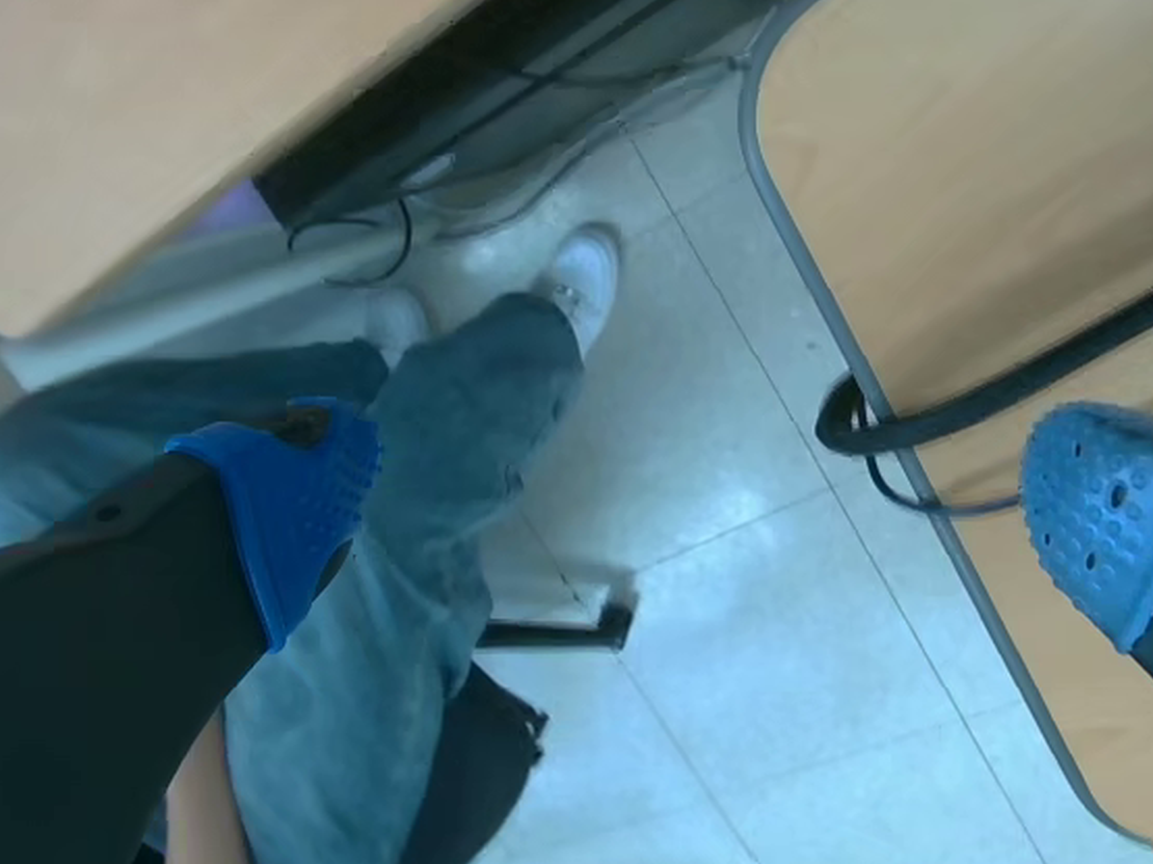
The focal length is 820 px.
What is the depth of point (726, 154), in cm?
106.1
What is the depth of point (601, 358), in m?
1.191
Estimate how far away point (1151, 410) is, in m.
0.357
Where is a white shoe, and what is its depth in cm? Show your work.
Location: (580, 279)
Edge pixels: (551, 263), (611, 303)
Span in the image = √((611 - 551)² + (303 - 263)²) = 72 px
Physical span ≈ 9.9 cm
Depth = focal length × physical span / span in the image = 820 × 9.9 / 72 = 112.8 cm
